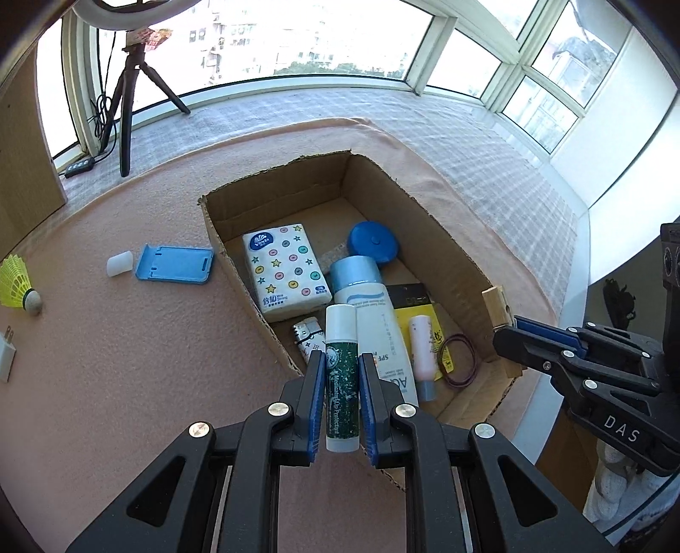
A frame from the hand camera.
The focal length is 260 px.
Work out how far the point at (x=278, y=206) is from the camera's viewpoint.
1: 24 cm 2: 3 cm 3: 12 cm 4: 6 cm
1
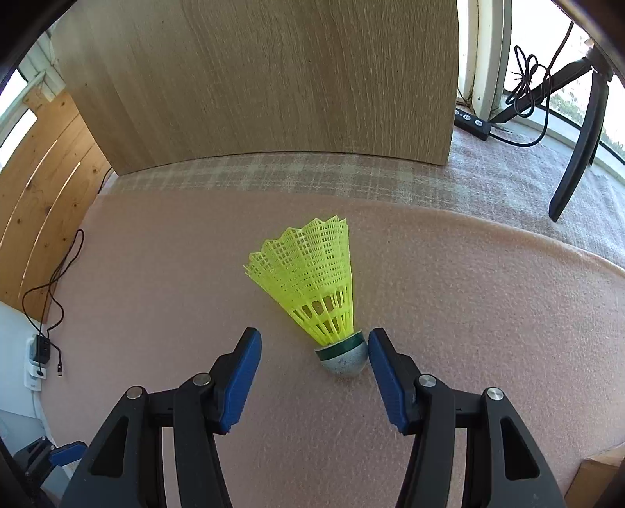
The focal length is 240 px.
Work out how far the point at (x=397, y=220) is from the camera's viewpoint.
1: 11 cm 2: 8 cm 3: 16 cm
3
